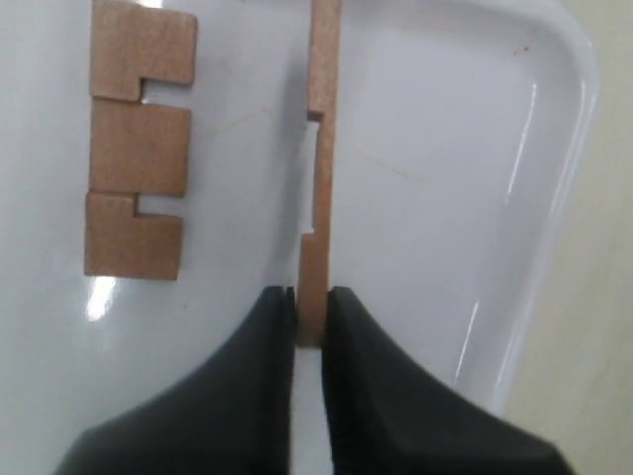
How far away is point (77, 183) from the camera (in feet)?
0.446

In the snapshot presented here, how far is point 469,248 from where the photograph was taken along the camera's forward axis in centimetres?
16.8

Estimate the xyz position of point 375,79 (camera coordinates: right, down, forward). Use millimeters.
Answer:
(18, -41, 146)

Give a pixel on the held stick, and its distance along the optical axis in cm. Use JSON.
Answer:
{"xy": [319, 177], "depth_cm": 11.1}

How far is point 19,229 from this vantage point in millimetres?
136

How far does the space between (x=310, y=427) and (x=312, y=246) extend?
0.092 metres

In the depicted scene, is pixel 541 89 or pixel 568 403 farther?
pixel 568 403

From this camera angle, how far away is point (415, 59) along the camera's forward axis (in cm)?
14.7

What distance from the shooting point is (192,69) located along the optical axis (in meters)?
0.131

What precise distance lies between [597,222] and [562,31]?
0.071 m

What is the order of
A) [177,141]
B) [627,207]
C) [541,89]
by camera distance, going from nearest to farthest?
[177,141]
[541,89]
[627,207]

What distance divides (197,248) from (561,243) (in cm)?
12.8

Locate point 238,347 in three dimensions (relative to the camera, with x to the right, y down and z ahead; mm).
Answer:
(-13, 23, 85)

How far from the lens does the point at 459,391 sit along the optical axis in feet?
0.601

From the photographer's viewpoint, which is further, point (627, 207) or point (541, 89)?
point (627, 207)

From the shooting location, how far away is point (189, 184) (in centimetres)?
14.2

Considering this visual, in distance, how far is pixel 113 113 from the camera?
131mm

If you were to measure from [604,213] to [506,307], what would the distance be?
50mm

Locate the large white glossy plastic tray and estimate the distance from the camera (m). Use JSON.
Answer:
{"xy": [554, 148], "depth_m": 0.162}
